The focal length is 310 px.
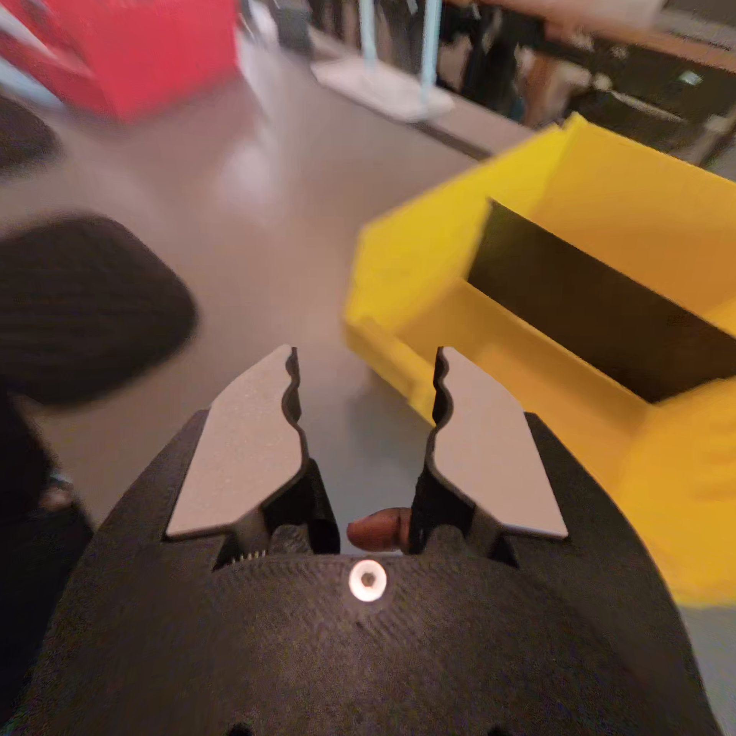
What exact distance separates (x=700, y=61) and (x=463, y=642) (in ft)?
5.767

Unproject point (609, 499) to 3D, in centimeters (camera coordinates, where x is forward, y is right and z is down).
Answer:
(6.7, 5.2, 2.9)

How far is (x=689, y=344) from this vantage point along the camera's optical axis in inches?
7.75

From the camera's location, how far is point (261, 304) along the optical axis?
262mm

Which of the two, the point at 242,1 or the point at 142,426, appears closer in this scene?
the point at 142,426

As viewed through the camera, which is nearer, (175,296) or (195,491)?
(195,491)

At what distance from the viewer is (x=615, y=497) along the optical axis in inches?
7.82

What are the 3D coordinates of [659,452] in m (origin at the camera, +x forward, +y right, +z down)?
(0.193, 0.183, 0.053)

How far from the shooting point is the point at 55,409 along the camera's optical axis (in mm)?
197

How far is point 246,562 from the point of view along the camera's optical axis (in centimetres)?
5.2

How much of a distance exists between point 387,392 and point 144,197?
1.083 feet

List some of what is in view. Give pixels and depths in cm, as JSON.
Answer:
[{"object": "yellow bin", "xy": [458, 318], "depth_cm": 27.1}]

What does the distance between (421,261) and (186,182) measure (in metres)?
0.304

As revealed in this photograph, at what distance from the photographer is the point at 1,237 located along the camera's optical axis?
247mm

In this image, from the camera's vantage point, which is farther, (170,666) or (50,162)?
(50,162)

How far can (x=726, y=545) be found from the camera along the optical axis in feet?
0.398

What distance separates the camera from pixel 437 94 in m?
0.575

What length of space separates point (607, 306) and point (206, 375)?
29.0 centimetres
